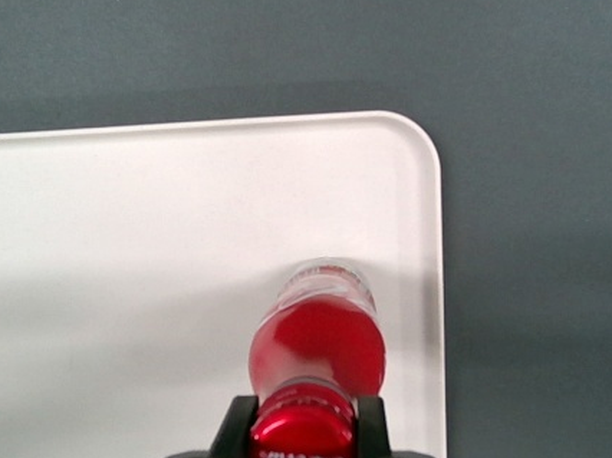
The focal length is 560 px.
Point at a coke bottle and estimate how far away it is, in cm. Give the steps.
Pixel: (318, 352)
Opposite edges: (253, 386), (379, 386)
Apparent size = 379 - 253 = 126 px
Actual size: about 4.3 cm
Distance from the camera = focal length * actual size / apparent size = 560 * 4.3 / 126 = 19.1 cm
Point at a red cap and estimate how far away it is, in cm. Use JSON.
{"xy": [302, 437], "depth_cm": 13.0}
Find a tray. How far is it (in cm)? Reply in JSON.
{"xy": [75, 283], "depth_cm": 33.1}
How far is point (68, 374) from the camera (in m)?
0.342
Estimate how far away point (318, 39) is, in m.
0.306
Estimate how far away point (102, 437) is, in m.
0.349
